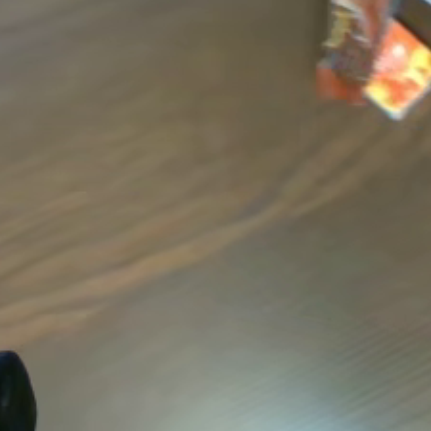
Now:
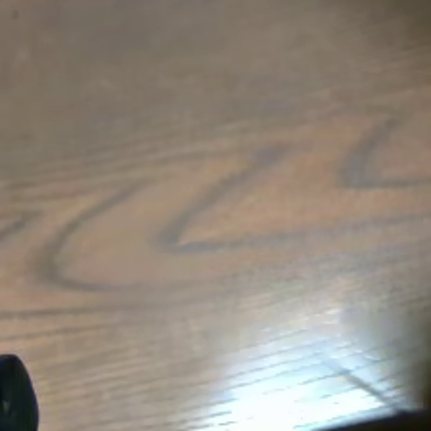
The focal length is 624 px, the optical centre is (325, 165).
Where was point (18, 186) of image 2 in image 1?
out of view
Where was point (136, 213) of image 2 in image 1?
out of view
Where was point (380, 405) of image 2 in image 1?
out of view
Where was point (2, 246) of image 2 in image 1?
out of view
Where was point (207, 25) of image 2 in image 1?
[142, 406]
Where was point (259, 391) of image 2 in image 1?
out of view
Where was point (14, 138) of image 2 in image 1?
out of view
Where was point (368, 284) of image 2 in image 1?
out of view
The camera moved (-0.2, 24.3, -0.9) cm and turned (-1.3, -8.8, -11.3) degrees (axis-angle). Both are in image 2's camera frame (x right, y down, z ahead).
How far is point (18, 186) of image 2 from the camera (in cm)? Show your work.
Match in image 1: out of view, so can't triangulate
Estimated depth ≈ 47.0 cm
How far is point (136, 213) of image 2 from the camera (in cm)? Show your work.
Match in image 1: out of view, so can't triangulate
Estimated depth ≈ 45.2 cm
